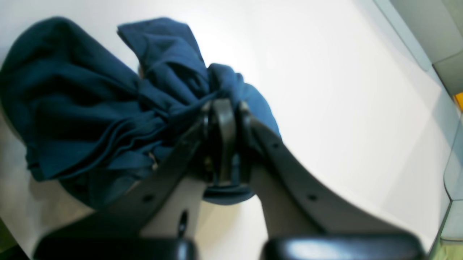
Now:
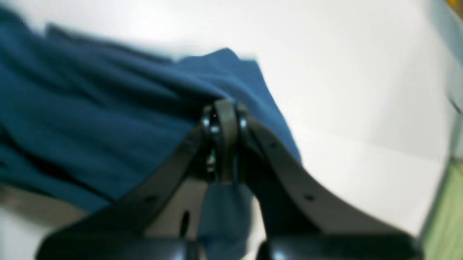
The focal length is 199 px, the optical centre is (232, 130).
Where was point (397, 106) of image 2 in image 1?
[403, 181]
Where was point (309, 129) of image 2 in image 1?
[338, 180]
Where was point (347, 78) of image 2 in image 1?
[370, 149]
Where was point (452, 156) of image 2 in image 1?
[441, 234]
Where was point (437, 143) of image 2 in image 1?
[430, 219]
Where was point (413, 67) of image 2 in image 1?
[418, 154]
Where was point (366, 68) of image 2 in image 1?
[384, 145]
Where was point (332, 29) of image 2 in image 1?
[364, 111]
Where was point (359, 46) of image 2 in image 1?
[381, 128]
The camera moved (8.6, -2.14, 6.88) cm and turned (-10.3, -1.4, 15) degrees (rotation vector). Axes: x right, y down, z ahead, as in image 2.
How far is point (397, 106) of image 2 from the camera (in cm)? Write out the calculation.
Match in image 1: (403, 181)
Lens distortion: small
Corrected for the turn = (403, 181) rotated by (10.3, 1.4, -15) degrees = (413, 99)
Disparity in x = 413 − 397 = 16 px
Pixels from centre = 413 − 232 = 181 px
Depth = (focal length × move right − pixels from centre × move ahead) / disparity = (199 × 8.6 − 181 × 6.88) / 16 = (1711.4 − 1245.28) / 16 = 466.12 / 16 = 29.1 cm
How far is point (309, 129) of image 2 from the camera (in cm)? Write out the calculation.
Match in image 1: (338, 180)
Lens distortion: small
Corrected for the turn = (338, 180) rotated by (10.3, 1.4, -15) degrees = (347, 115)
Disparity in x = 347 − 309 = 38 px
Pixels from centre = 347 − 232 = 115 px
Depth = (focal length × move right − pixels from centre × move ahead) / disparity = (199 × 8.6 − 115 × 6.88) / 38 = (1711.4 − 791.2) / 38 = 920.2 / 38 = 24.2 cm
